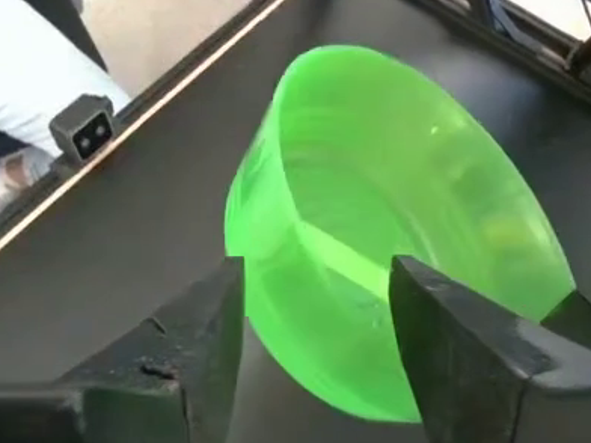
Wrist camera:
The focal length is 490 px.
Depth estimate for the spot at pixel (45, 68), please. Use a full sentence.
The z-distance from the camera to the spot at pixel (45, 68) is 680 millimeters.
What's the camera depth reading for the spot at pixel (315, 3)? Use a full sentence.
The z-distance from the camera to the spot at pixel (315, 3) is 586 millimeters.
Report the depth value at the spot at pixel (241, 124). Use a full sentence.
In camera coordinates, the spot at pixel (241, 124) has a depth of 495 millimeters.
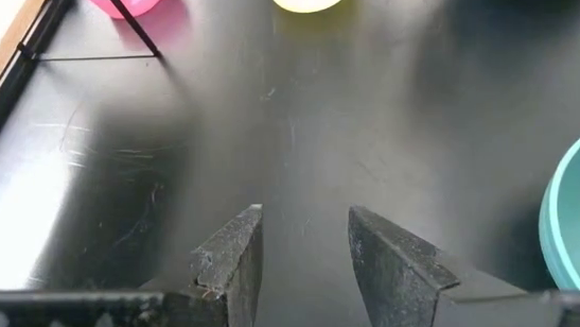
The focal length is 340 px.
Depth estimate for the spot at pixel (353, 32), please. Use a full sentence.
The z-distance from the camera to the spot at pixel (353, 32) is 360 millimeters.
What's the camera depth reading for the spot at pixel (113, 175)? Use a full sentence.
The z-distance from the camera to the spot at pixel (113, 175) is 348 millimeters.
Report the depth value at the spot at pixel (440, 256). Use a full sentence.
In camera coordinates, the spot at pixel (440, 256) has a depth of 72 millimeters.
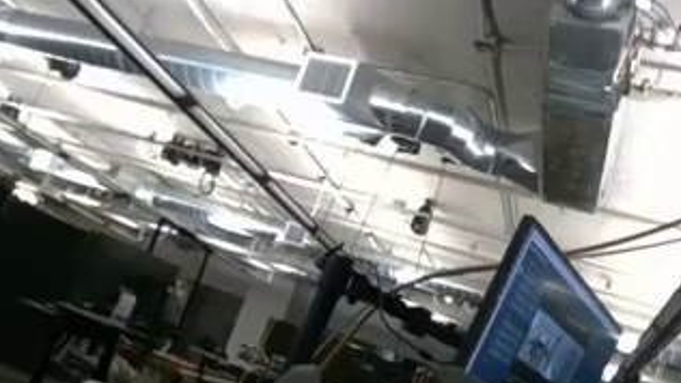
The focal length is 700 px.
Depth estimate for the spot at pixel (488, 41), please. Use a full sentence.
The z-distance from the camera to the spot at pixel (488, 41) is 3270 millimeters.
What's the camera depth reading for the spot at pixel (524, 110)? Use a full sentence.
The z-distance from the camera to the spot at pixel (524, 110) is 3647 millimeters.
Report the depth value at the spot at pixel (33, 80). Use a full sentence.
In camera coordinates, the spot at pixel (33, 80) has a depth of 4981 millimeters.
